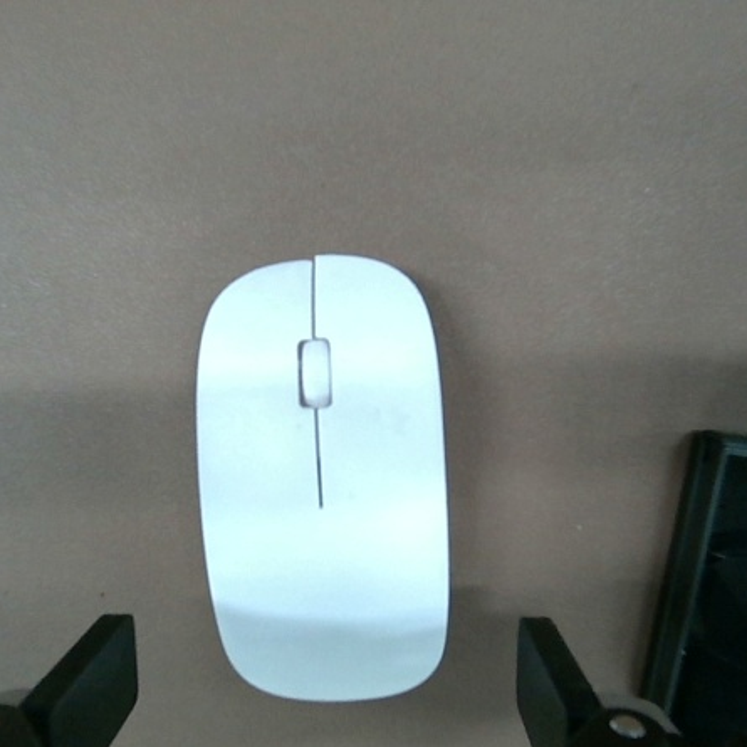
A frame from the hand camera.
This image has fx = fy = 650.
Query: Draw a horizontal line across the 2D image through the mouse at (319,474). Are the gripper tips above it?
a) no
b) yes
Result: a)
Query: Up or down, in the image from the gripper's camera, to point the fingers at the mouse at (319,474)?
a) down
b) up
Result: b)
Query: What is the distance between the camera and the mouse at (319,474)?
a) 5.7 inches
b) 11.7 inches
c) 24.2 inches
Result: a)
